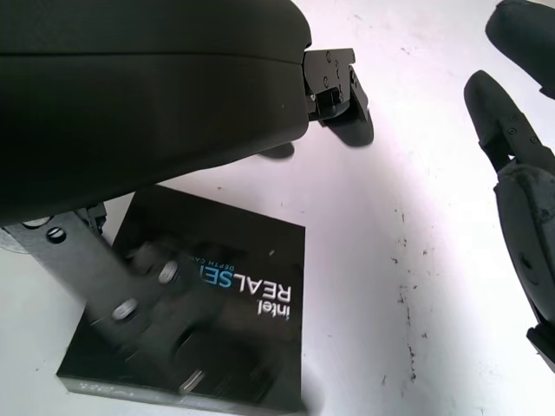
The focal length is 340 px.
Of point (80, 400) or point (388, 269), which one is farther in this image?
point (388, 269)

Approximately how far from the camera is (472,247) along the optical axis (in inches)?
9.94

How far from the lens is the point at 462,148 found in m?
0.285

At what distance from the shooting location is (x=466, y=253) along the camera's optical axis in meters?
0.250

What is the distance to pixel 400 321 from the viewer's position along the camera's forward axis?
0.218m

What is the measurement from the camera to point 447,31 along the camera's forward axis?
331 mm

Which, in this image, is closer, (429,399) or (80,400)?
(80,400)

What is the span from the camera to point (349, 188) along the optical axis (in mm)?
242

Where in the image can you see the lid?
[233,277]

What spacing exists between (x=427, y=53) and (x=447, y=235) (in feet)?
0.575

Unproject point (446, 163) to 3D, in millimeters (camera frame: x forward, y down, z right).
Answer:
(275, -33, 138)

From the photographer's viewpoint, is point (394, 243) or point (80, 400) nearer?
point (80, 400)

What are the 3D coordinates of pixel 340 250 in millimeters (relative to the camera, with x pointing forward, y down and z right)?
(224, 30, 42)

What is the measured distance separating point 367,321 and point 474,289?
0.090 m

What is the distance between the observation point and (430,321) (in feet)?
0.733

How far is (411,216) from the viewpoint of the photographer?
0.815 feet

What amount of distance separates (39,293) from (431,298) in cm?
23.3

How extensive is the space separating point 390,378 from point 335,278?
0.067 metres
